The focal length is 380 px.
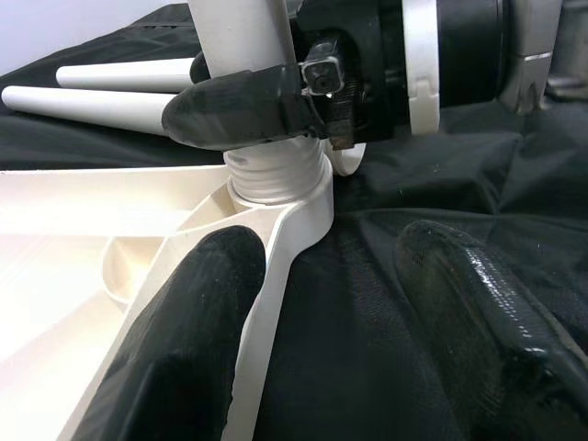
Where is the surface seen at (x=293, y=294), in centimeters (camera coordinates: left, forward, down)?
(0.2, 16.9, 3.4)

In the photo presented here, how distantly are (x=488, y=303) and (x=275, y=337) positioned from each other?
0.348 feet

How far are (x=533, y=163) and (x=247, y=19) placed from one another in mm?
165

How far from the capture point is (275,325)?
0.494 feet

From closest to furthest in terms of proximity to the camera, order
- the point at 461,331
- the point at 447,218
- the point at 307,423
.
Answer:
the point at 461,331, the point at 307,423, the point at 447,218

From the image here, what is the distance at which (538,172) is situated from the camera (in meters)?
0.193

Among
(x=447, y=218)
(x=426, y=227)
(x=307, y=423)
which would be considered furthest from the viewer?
(x=447, y=218)

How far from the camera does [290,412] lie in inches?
5.13

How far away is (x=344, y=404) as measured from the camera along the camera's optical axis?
12.9 centimetres

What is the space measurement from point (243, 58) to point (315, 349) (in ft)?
0.373

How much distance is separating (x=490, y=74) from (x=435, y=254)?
0.075m

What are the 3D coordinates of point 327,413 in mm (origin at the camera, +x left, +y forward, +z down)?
(-10, 128, 67)

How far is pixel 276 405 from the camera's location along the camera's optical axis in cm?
13.3

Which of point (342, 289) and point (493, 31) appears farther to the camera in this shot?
point (342, 289)

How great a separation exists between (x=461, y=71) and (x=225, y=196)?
0.422 ft

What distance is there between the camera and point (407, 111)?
0.126 meters

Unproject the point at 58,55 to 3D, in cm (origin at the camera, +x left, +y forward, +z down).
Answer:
(37.3, 57.2, -25.5)

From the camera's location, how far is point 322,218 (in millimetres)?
186

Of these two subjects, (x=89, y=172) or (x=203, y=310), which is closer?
(x=203, y=310)

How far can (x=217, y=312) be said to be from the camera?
0.219 ft

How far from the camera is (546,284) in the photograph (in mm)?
147

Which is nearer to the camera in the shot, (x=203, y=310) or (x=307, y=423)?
(x=203, y=310)
